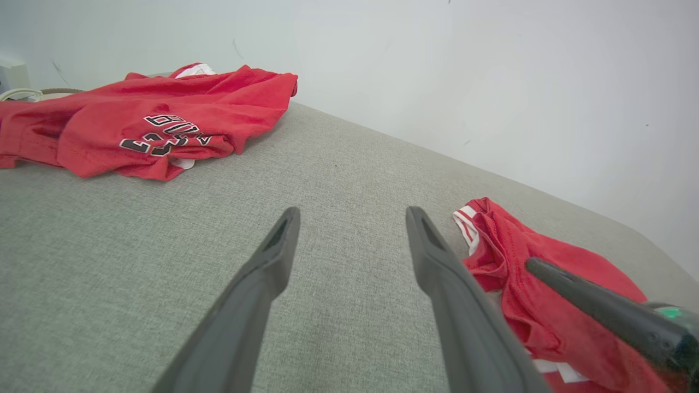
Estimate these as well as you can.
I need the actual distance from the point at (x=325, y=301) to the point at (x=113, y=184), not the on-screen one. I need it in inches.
Estimated: 6.9 in.
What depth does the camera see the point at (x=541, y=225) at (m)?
The depth is 0.349 m.
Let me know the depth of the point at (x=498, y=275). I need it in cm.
About 21.1 cm from the camera.
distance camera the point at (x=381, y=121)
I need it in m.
I'd say 0.605 m.
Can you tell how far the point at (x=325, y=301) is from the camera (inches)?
Somewhere near 6.8 in.
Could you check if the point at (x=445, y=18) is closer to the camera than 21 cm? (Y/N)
N
